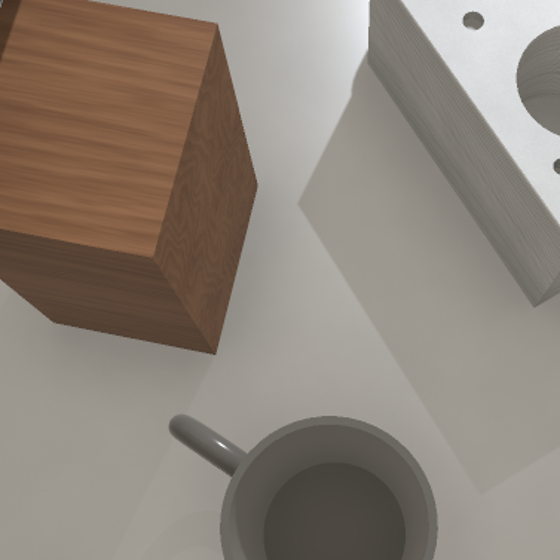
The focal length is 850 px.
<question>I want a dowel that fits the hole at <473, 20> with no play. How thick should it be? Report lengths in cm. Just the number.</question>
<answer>0.9</answer>
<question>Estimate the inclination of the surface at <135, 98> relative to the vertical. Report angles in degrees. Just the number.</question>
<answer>90</answer>
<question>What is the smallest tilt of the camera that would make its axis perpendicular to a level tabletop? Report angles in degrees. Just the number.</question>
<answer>20</answer>
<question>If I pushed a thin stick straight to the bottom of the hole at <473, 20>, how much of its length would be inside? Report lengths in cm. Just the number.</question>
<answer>0.4</answer>
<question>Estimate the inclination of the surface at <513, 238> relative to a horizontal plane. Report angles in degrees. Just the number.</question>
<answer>90</answer>
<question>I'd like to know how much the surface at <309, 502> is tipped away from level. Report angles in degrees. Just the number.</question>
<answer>0</answer>
